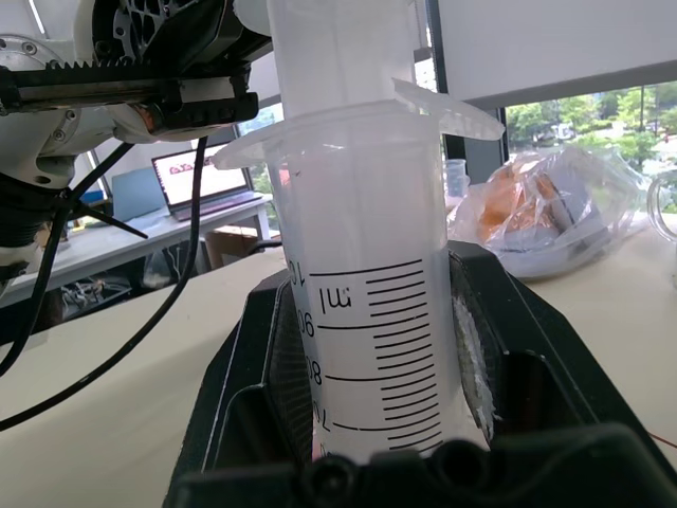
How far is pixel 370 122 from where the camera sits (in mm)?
73

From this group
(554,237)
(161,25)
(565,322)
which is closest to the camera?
(565,322)

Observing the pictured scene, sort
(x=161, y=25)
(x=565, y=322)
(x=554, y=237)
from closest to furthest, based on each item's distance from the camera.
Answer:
(x=565, y=322) → (x=161, y=25) → (x=554, y=237)

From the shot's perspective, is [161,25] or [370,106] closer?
[370,106]

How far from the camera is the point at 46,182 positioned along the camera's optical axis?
0.229 metres

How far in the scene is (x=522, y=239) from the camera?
43.1 cm

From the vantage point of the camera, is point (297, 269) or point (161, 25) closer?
point (297, 269)

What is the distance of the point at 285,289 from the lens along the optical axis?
0.286 ft

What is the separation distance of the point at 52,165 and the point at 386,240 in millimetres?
230

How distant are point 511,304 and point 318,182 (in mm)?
39

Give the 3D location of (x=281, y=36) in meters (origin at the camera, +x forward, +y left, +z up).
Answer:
(0.079, 0.010, 0.041)

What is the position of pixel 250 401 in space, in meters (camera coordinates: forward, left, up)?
(0.062, 0.012, -0.022)

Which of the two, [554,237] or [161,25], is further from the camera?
[554,237]

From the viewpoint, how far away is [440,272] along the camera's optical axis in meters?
0.080

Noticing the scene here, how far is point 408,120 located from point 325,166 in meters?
0.017

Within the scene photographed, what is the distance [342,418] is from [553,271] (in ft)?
1.342

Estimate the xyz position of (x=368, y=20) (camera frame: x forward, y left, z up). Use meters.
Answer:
(0.074, -0.006, 0.042)

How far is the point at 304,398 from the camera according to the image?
80 mm

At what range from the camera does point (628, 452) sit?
0.051m

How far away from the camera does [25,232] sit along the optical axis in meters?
0.241

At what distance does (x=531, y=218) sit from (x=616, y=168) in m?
0.101

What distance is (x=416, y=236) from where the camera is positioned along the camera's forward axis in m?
0.076

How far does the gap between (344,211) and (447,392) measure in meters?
0.043
